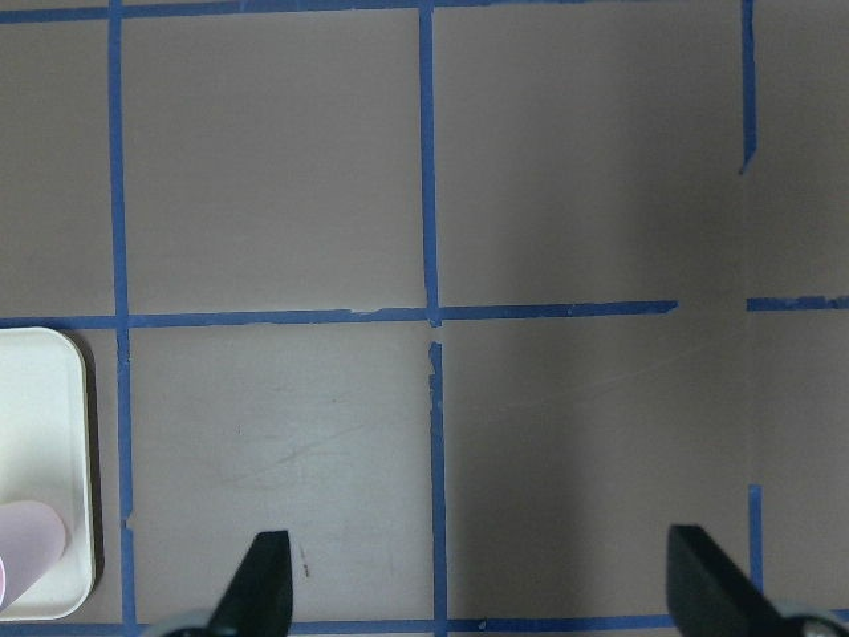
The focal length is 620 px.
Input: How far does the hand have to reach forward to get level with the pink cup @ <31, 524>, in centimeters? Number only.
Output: 26.6
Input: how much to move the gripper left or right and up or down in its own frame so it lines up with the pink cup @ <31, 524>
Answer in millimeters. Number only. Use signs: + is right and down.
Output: -300, 120
